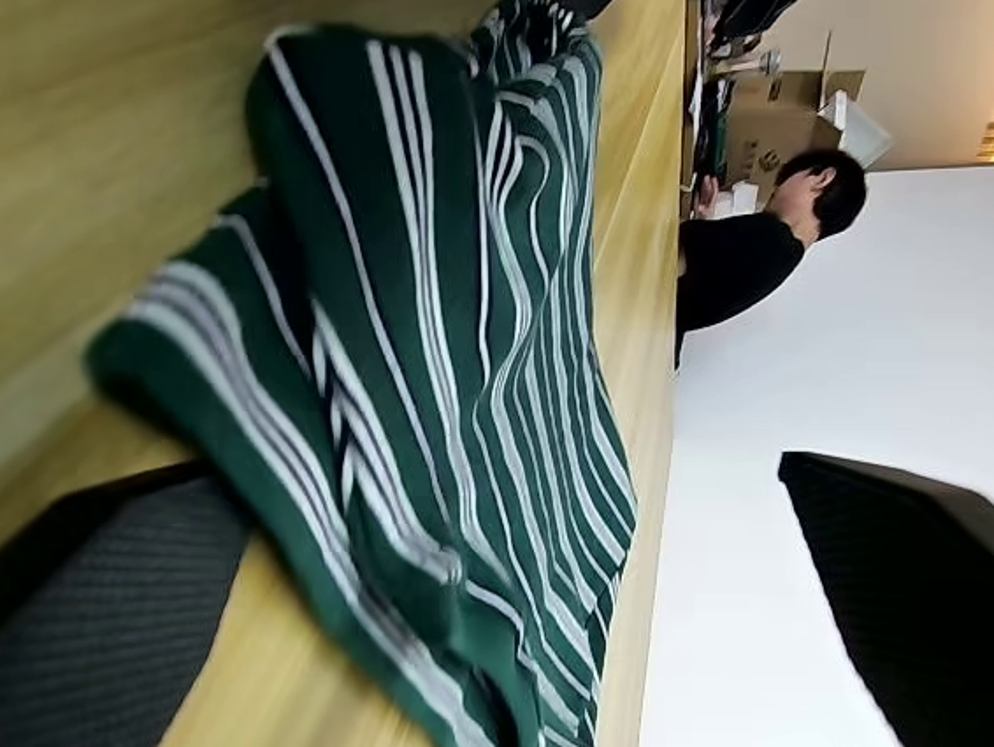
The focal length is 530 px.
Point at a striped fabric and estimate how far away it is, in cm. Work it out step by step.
Pixel: (369, 343)
Edge pixels: (330, 27), (381, 686)
Size in the image = sqrt((381 - 330)^2 + (686 - 27)^2) = 661 px
Actual size ≈ 16.0 cm
Distance from the camera = focal length * actual size / size in the image = 530 * 16.0 / 661 = 12.8 cm
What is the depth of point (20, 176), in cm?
6.9
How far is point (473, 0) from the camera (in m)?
0.180
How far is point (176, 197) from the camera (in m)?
0.089
